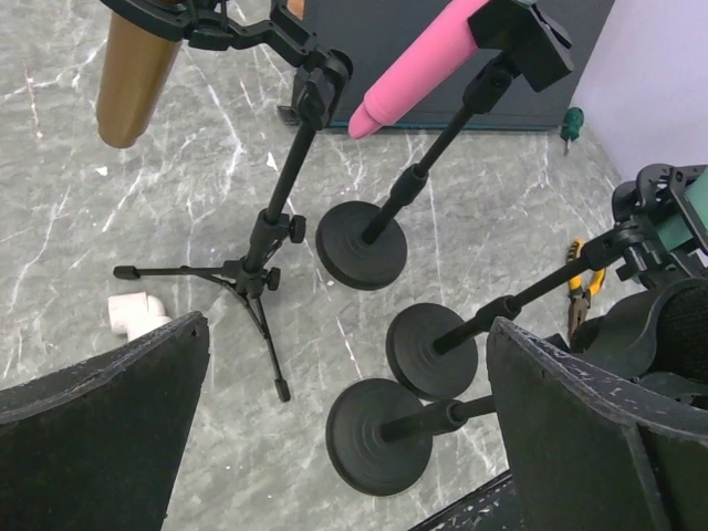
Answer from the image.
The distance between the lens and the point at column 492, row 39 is 29.3 cm.
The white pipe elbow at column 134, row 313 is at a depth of 41.1 cm.
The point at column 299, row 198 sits 55.8 cm from the camera.
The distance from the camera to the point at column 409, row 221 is 60.1 cm.
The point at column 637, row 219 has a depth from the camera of 31.7 cm.
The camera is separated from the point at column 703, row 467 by 5.3 cm.
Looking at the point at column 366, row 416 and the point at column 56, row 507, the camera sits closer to the point at column 56, row 507.
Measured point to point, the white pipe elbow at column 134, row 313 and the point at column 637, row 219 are 39.8 cm apart.
